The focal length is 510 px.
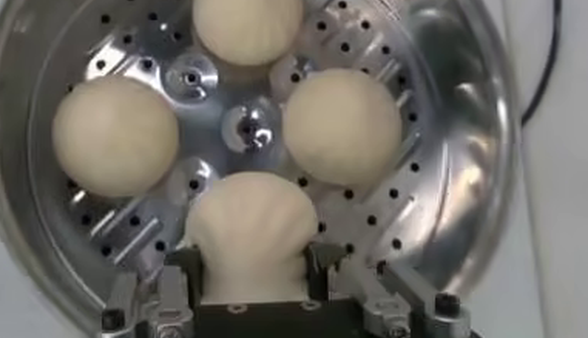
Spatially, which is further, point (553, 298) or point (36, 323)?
point (553, 298)

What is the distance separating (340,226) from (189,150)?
0.110 meters

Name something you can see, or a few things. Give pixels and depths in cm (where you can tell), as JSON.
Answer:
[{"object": "steel steamer", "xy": [27, 79], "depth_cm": 29.1}, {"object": "black cord", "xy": [557, 14]}]

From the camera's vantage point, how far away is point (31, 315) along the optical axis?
0.427 m

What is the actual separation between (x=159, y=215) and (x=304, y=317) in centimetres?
17.8

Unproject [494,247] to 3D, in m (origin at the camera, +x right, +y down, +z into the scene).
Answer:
(0.105, 0.041, 0.288)

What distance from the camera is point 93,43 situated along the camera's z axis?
1.070 ft

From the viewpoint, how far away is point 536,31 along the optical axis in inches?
21.05

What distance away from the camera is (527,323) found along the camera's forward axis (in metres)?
0.532

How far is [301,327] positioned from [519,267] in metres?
0.446

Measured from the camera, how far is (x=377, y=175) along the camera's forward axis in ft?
1.073

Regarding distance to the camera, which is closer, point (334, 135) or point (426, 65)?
point (334, 135)

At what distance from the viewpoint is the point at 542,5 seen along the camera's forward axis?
52.4 cm

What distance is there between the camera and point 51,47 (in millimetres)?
312

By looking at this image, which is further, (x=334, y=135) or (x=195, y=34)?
(x=195, y=34)

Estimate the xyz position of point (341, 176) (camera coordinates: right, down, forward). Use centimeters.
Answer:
(2.8, 0.4, 31.6)

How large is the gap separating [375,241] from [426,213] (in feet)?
0.123

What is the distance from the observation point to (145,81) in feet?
1.082
